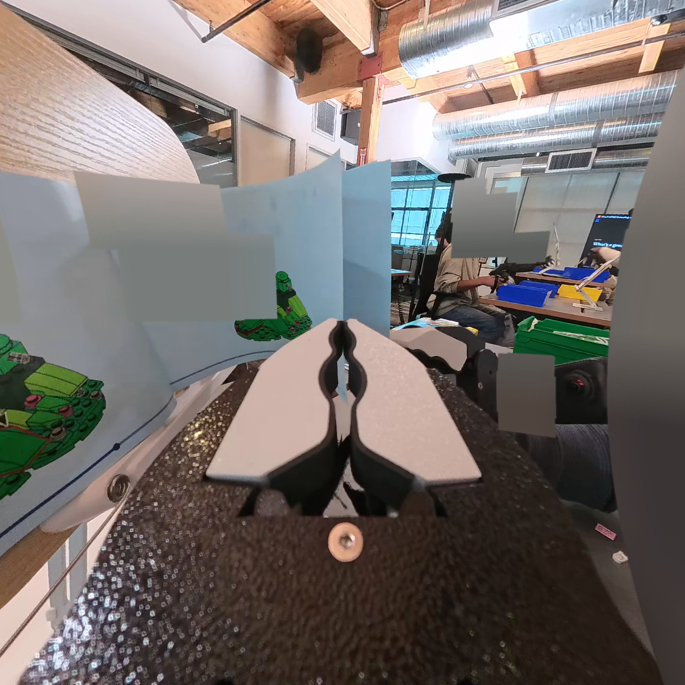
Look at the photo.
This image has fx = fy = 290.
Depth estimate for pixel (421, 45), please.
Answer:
Depth: 247.3 cm.
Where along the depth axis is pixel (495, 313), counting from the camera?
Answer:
Its depth is about 225.6 cm.
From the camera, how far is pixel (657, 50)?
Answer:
Pixel (657, 50) sits about 292.2 cm away.
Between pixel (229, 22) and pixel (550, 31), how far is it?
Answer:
Looks like 279.4 cm.
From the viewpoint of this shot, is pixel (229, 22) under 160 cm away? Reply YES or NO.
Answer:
NO
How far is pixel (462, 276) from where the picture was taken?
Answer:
251.1 cm, roughly.
